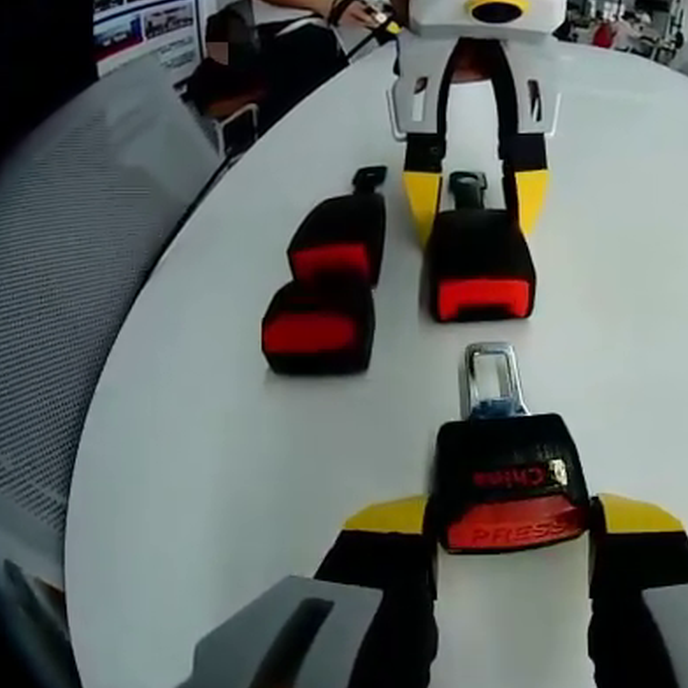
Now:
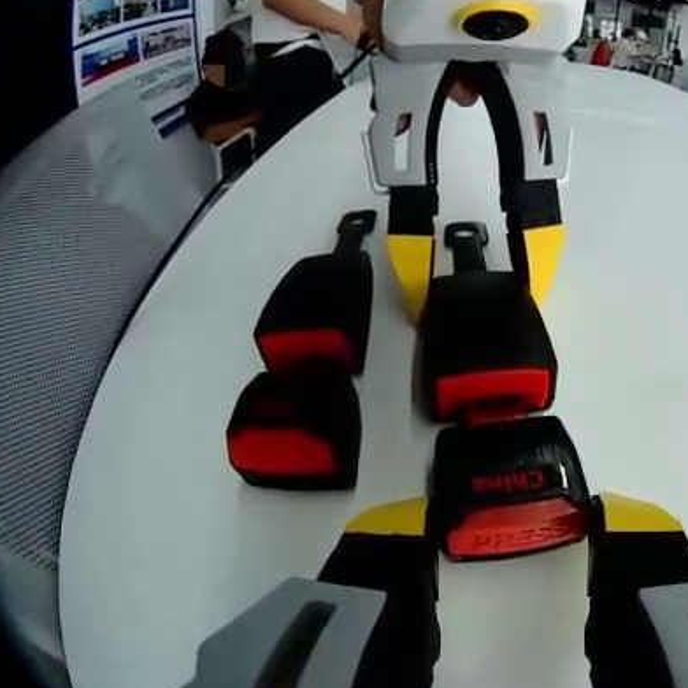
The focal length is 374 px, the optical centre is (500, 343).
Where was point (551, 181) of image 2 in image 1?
[540, 134]
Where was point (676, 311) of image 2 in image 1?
[649, 250]
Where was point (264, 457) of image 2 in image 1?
[294, 339]
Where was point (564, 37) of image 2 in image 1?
[551, 23]
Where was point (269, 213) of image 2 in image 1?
[287, 170]
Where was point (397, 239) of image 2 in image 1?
[412, 175]
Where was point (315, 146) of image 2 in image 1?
[326, 115]
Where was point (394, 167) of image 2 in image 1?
[411, 118]
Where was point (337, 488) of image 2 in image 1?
[355, 371]
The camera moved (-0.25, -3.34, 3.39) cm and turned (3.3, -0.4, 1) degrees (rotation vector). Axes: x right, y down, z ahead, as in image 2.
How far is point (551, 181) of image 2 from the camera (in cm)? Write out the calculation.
In image 1: (540, 134)
Lens distortion: too large to triangulate
Estimated depth ≈ 16.9 cm
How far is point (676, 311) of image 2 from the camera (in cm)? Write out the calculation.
In image 1: (649, 250)
Lens distortion: too large to triangulate
Estimated depth ≈ 21.2 cm
